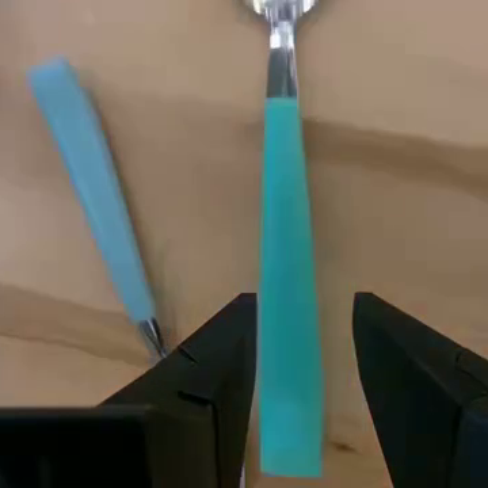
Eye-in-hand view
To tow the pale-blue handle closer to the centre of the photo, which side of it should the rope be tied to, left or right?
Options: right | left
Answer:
right
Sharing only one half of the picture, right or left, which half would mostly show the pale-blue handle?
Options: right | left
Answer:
left
